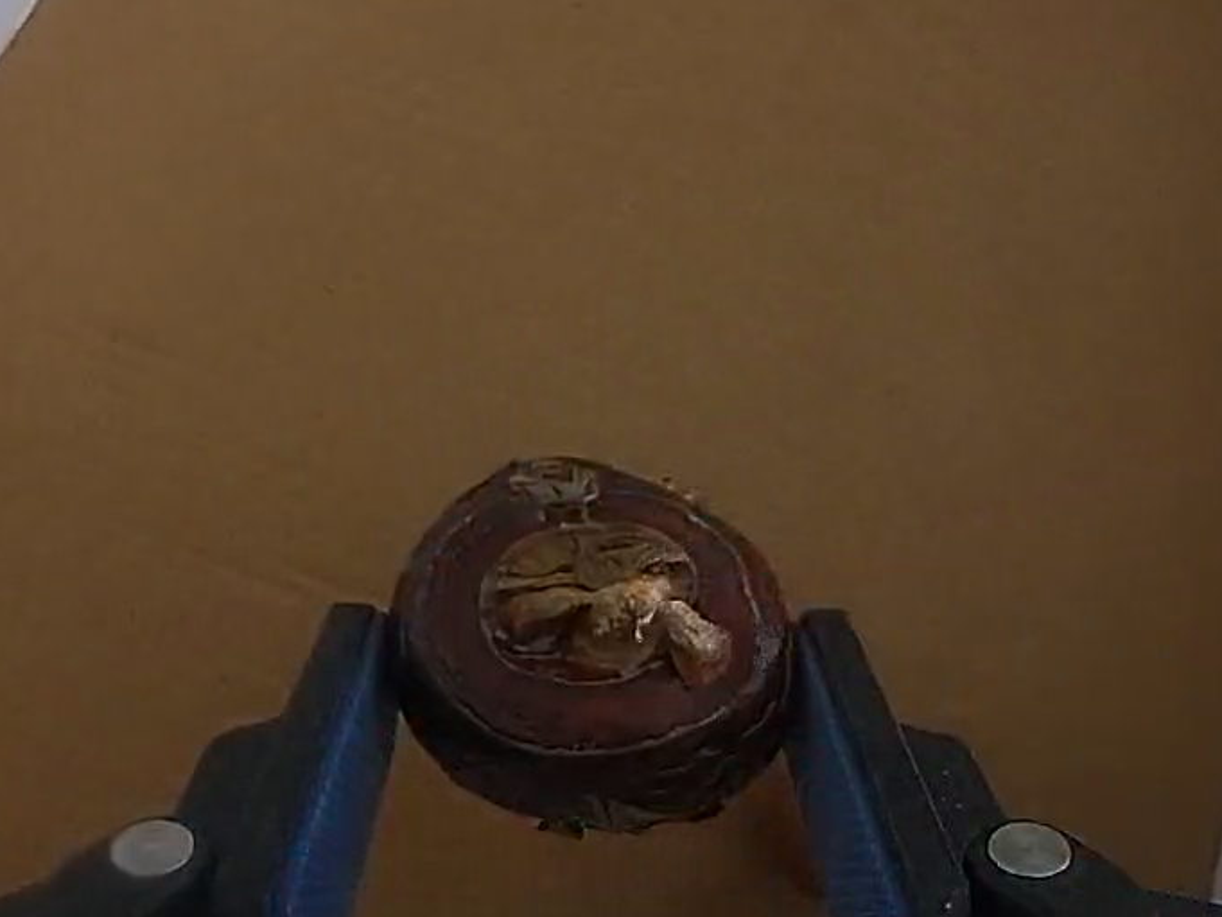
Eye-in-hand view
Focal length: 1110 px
| the dark brown round fruit located at (591, 636) grasp width (m) | 0.039 |
